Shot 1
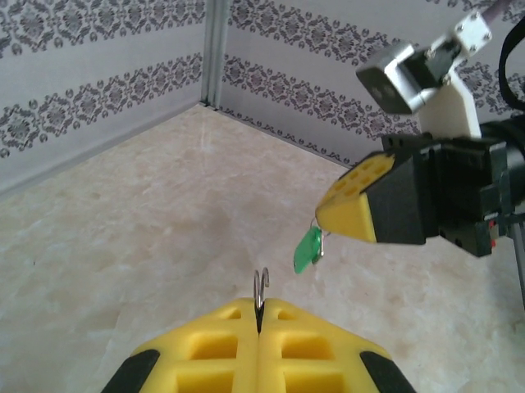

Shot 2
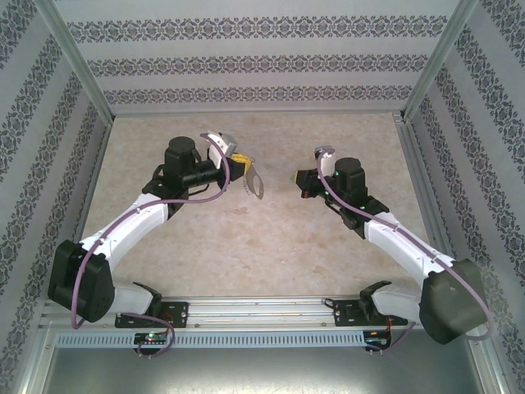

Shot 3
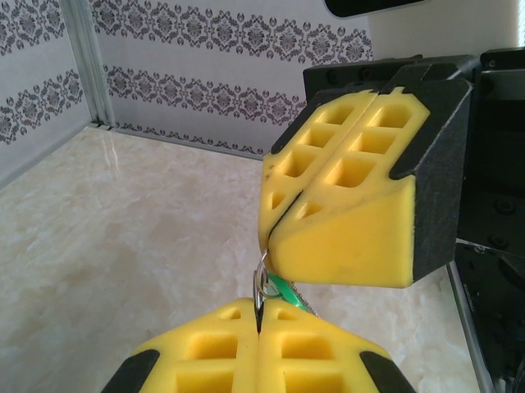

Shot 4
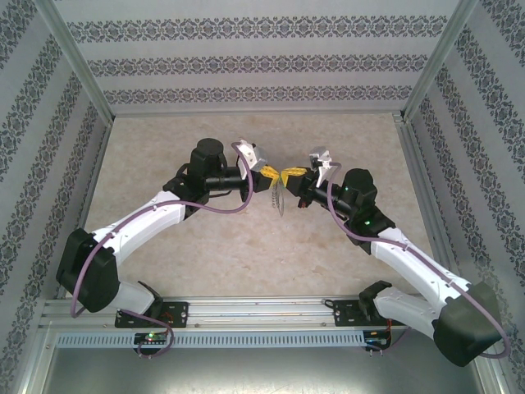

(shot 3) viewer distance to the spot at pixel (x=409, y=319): 39.4 cm
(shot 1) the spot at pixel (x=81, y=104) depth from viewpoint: 53.8 cm
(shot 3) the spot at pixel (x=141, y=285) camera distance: 40.4 cm
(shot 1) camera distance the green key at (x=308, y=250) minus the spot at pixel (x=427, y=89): 5.3 cm
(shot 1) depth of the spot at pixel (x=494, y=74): 54.3 cm
